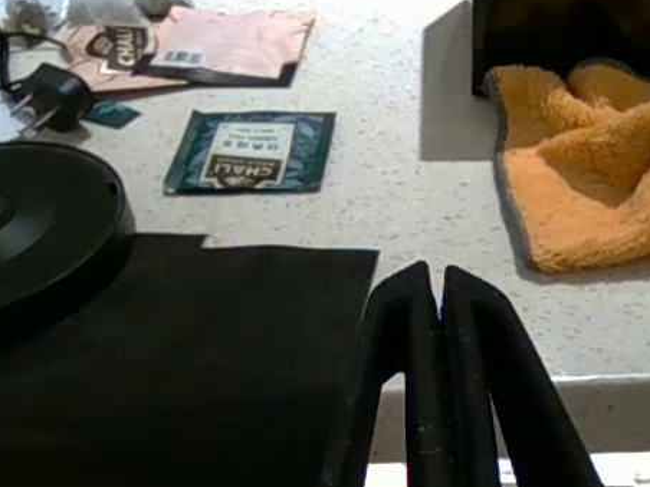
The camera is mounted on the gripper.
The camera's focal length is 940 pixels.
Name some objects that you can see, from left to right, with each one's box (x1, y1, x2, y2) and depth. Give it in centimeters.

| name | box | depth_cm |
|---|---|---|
| pink packet | [62, 26, 187, 93] | 52.5 |
| pink packet | [137, 6, 315, 85] | 53.5 |
| green tea bag packet | [164, 112, 335, 194] | 45.3 |

